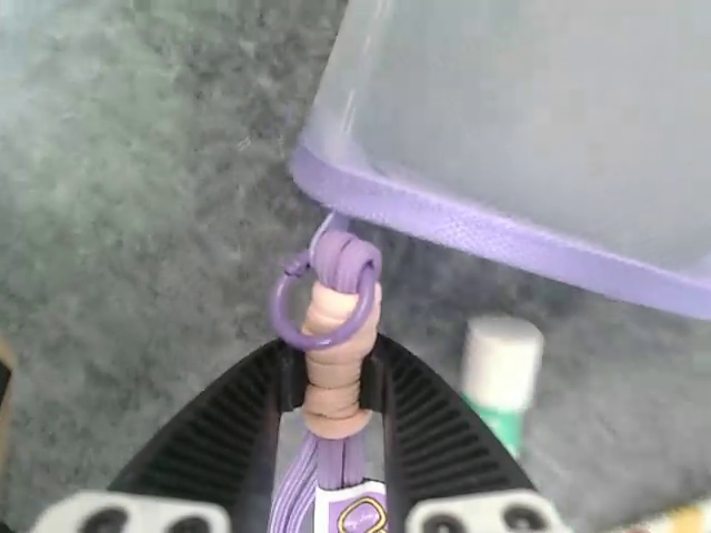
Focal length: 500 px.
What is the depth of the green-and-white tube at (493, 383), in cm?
13.3
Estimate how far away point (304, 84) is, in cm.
12.4
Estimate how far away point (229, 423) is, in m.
0.094
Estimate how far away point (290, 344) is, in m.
0.117
